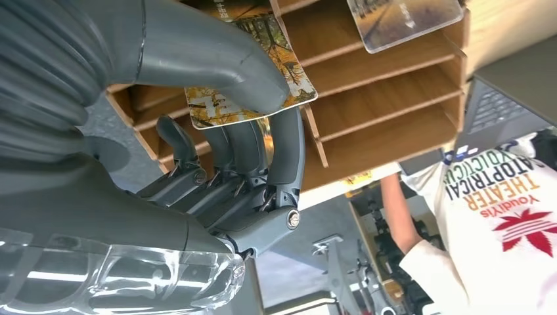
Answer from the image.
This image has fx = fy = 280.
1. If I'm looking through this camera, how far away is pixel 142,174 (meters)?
1.558 meters
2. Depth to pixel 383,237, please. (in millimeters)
2037 millimeters
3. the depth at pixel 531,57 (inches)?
12.6 inches
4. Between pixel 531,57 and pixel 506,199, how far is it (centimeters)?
52.9 centimeters
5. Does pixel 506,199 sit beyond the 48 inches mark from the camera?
no
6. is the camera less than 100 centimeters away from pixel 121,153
no
